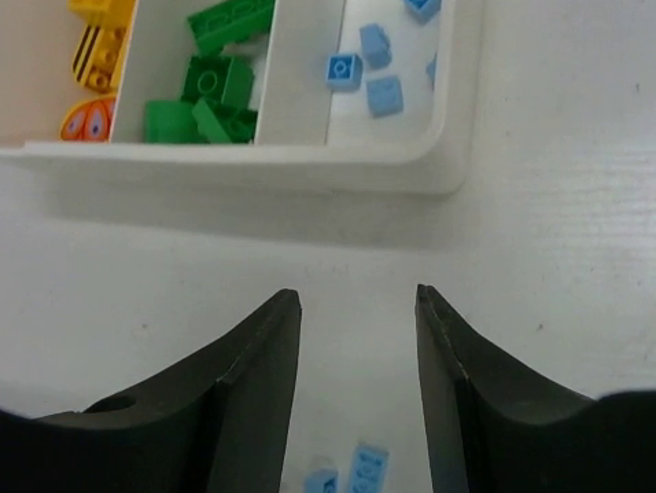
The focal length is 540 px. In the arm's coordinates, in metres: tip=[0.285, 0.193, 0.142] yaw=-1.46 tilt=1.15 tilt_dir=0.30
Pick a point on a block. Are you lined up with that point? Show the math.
Block: at (371, 460)
Where the gripper would land if lowered straight down: (461, 325)
Offset right in the picture: about -0.046 m
Offset up in the picture: about -0.062 m
Picture right, in the arm's axes = (cos(yaw), sin(yaw)) = (cos(-1.46), sin(-1.46)) = (0.111, -0.994)
Picture up, in the arm's axes = (-sin(yaw), cos(yaw)) = (0.994, 0.111)
Move = offset right * picture right + offset up * picture up = -0.046 * (0.111, -0.994) + (-0.062) * (0.994, 0.111) = (-0.067, 0.039) m
Target = tip + move = (0.285, 0.193) + (-0.067, 0.039) = (0.218, 0.232) m
Length of the move = sqrt((-0.067)^2 + 0.039^2) = 0.078 m
Lined up (within 0.02 m)? 0.078 >= 0.02, so no
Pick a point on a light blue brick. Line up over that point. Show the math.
Light blue brick: at (383, 92)
Where the gripper would land if lowered straight down: (461, 325)
Offset right in the picture: about -0.030 m
Offset up in the picture: about 0.118 m
Picture right, in the arm's axes = (cos(yaw), sin(yaw)) = (cos(-1.46), sin(-1.46)) = (0.111, -0.994)
Picture up, in the arm's axes = (-sin(yaw), cos(yaw)) = (0.994, 0.111)
Move = offset right * picture right + offset up * picture up = -0.030 * (0.111, -0.994) + 0.118 * (0.994, 0.111) = (0.114, 0.043) m
Target = tip + move = (0.285, 0.193) + (0.114, 0.043) = (0.399, 0.236) m
Length of the move = sqrt(0.114^2 + 0.043^2) = 0.122 m
Lined up already (within 0.02 m)? 0.122 >= 0.02, so no
